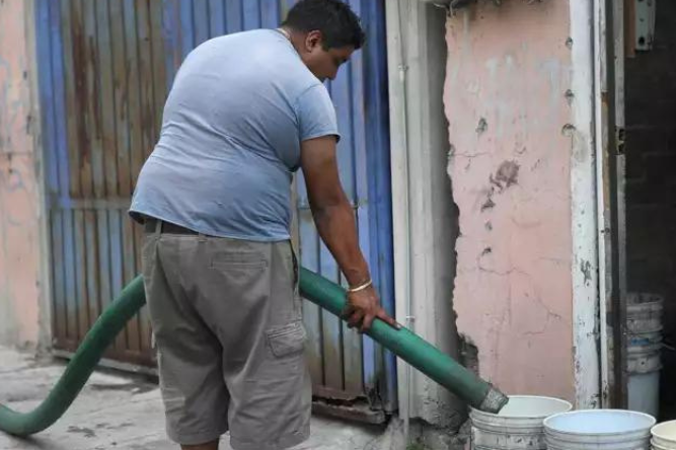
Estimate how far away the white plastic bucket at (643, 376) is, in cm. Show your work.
Edges: (644, 347), (642, 412)
True size ≈ 25.1 cm
Size in the image = √((644 − 642)² + (412 − 347)²) = 65 px
Focal length ≈ 1220 px
Depth = focal length × true size ÷ size in the image = 1220 × 25.1 ÷ 65 = 471.1 cm
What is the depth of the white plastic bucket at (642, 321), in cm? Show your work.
Edges: (644, 292), (644, 344)
True size ≈ 20.2 cm
Size in the image = 344 − 292 = 52 px
Depth = focal length × true size ÷ size in the image = 1220 × 20.2 ÷ 52 = 473.9 cm
